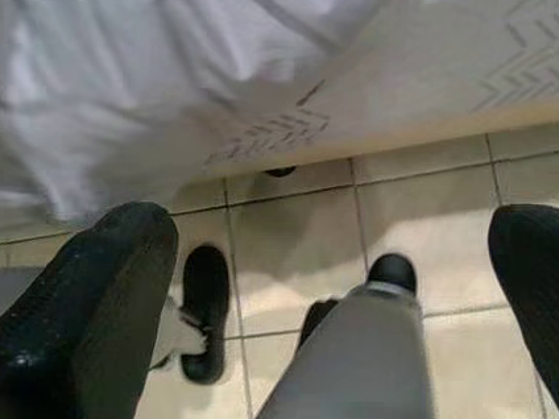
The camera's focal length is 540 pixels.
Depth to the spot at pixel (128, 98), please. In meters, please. 0.285 meters
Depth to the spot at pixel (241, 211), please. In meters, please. 0.742 meters
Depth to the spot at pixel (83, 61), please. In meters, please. 0.274 meters
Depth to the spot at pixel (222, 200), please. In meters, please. 0.749 meters
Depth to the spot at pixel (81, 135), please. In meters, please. 0.305 meters
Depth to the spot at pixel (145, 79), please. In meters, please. 0.279 meters
